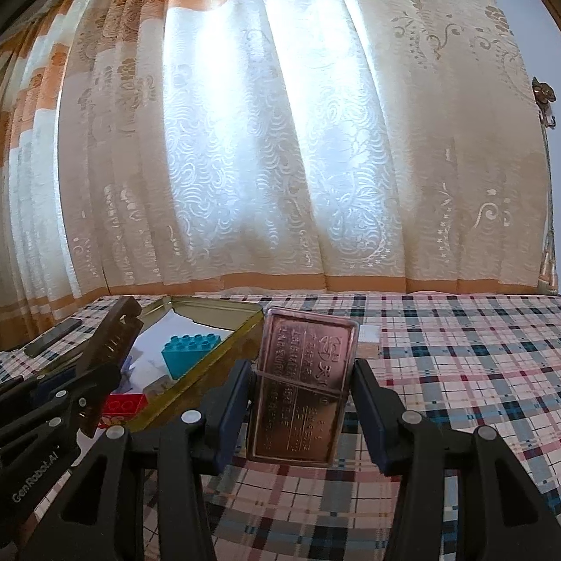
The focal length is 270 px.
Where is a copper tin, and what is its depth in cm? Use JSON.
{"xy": [294, 425], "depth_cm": 10.8}
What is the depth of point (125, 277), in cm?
58.4
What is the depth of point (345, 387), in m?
0.11
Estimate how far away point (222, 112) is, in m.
0.41
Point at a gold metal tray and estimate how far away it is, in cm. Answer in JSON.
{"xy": [203, 374], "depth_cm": 22.4}
